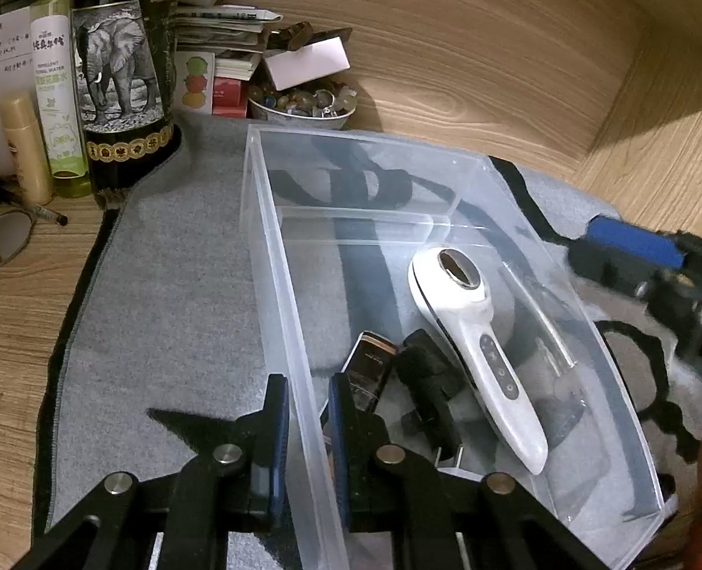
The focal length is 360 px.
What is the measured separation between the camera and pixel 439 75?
0.375 meters

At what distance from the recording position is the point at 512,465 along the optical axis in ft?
0.572

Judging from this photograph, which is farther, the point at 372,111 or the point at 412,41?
the point at 372,111

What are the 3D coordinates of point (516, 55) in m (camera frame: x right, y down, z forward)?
(0.221, -0.293, 0.356)

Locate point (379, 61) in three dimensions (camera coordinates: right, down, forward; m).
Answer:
(0.039, -0.255, 0.354)

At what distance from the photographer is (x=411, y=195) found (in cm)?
24.7

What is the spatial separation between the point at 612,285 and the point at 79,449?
245mm

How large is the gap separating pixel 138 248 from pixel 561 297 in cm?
25.8

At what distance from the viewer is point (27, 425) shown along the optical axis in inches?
4.61

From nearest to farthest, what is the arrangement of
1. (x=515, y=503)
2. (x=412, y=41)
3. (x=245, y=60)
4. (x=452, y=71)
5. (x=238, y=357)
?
(x=515, y=503), (x=238, y=357), (x=245, y=60), (x=412, y=41), (x=452, y=71)

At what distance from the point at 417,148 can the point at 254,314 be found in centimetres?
14.3

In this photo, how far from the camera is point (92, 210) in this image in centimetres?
22.1

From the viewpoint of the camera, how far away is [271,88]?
0.290 m

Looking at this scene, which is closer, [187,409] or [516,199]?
[187,409]

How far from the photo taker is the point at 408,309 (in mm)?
226

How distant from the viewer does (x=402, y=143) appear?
8.31 inches

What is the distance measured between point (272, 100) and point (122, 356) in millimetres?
250
